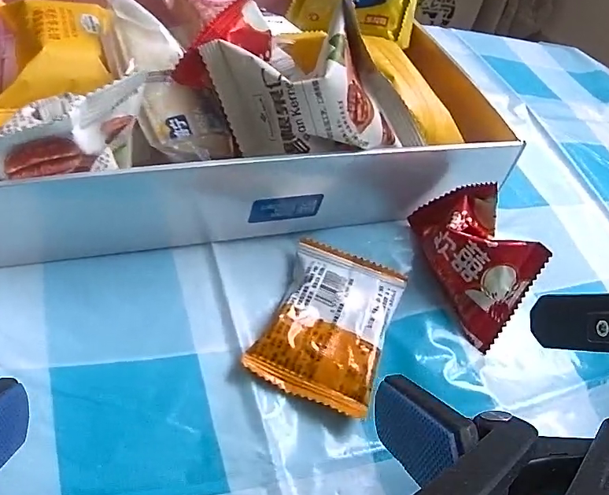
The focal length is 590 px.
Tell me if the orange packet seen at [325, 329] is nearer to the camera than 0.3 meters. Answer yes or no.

yes

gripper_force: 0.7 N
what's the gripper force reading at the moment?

The gripper force reads 0.7 N.

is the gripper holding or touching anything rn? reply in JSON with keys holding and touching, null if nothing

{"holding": null, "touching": null}

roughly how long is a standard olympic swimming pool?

50 metres

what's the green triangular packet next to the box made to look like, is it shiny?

The triangular packet next to the box is red, not green, and it does look shiny.

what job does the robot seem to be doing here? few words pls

sorting or picking up wrapped snacks

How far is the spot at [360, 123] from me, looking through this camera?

0.233 meters

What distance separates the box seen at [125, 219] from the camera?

0.220 meters

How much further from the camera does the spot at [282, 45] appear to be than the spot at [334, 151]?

0.078 meters

